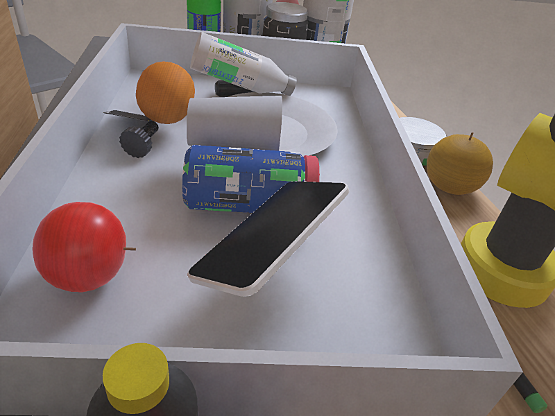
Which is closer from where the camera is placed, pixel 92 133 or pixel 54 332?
pixel 54 332

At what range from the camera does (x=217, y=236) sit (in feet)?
1.526

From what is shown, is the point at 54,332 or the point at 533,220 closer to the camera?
the point at 54,332

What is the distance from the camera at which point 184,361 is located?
274mm

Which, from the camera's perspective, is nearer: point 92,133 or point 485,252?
point 485,252

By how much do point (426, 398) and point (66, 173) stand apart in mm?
434

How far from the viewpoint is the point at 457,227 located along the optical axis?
520 mm

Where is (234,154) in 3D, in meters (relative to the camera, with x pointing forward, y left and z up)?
(0.461, 0.045, 0.055)

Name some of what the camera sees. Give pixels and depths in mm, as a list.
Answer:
- cup (235, 122): 486 mm
- phone (267, 238): 369 mm
- card (127, 115): 578 mm
- bottle (239, 66): 642 mm

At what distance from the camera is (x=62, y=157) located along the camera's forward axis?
1.629 feet

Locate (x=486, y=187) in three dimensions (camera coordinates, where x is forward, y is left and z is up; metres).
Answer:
(1.955, -0.917, 0.090)

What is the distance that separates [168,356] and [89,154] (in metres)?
0.363

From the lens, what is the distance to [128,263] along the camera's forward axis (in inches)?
16.72

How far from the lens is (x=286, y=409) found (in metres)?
0.316

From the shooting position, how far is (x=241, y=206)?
1.530 ft

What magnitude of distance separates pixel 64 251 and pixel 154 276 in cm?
9.1

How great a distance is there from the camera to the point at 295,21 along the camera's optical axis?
0.745 metres
